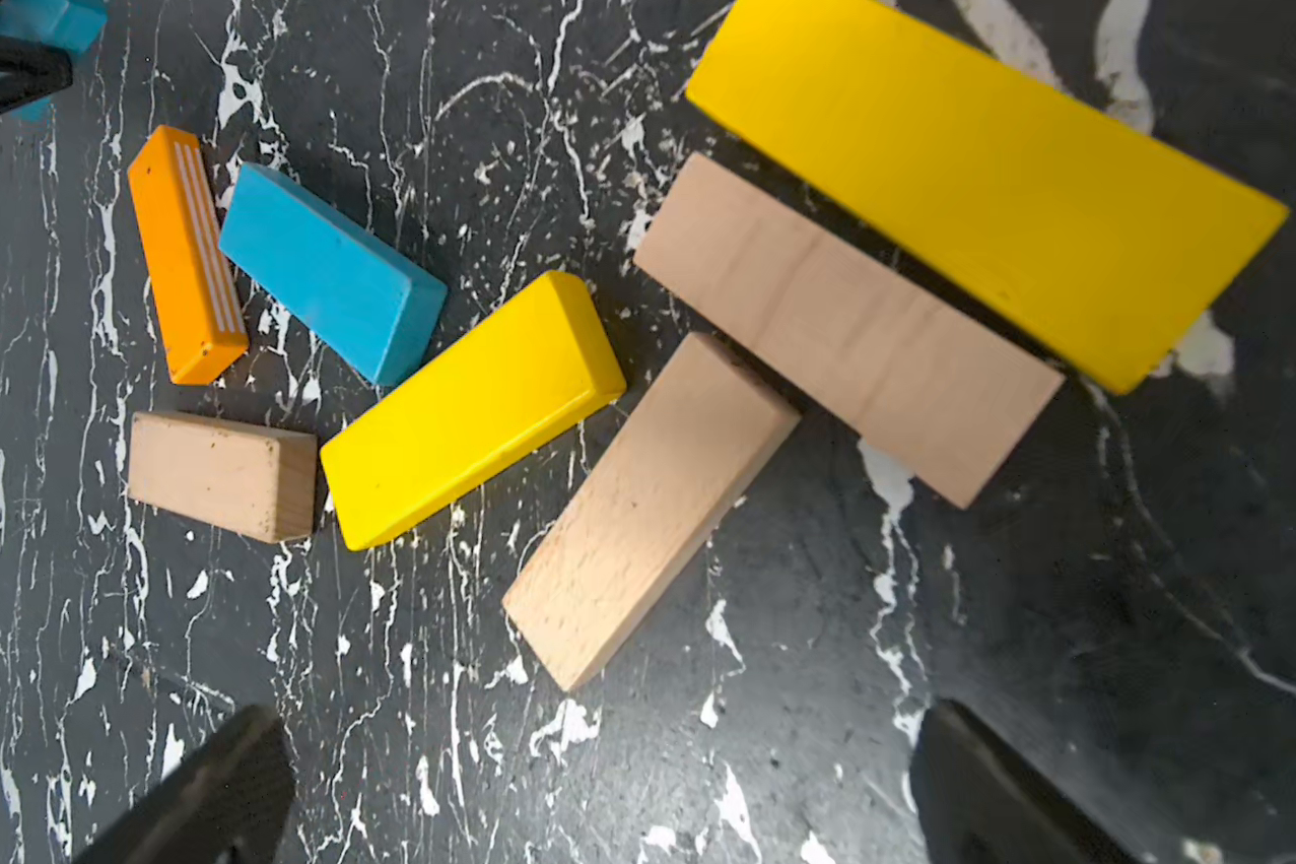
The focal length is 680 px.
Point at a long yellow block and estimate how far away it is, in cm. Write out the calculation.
Pixel: (1088, 230)
Endpoints: (727, 17), (1208, 304)
Span in the image = sqrt((1208 - 727)^2 + (304 - 17)^2) = 560 px
True span: about 9.0 cm
Distance = focal length * true span / span in the image = 680 * 9.0 / 560 = 10.9 cm
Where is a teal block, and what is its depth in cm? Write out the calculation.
Pixel: (363, 298)
Endpoints: (296, 317), (359, 225)
Span in the image = sqrt((359 - 296)^2 + (317 - 225)^2) = 112 px
True span: about 3.3 cm
Distance = focal length * true span / span in the image = 680 * 3.3 / 112 = 20.0 cm
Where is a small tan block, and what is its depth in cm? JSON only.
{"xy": [708, 425], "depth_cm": 13.4}
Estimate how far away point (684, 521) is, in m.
0.136
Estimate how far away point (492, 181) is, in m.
0.186
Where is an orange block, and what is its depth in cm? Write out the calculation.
Pixel: (201, 324)
Endpoints: (159, 127), (213, 380)
Span in the image = sqrt((213 - 159)^2 + (380 - 127)^2) = 259 px
True span: about 9.2 cm
Distance = focal length * true span / span in the image = 680 * 9.2 / 259 = 24.2 cm
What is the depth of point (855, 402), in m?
0.120
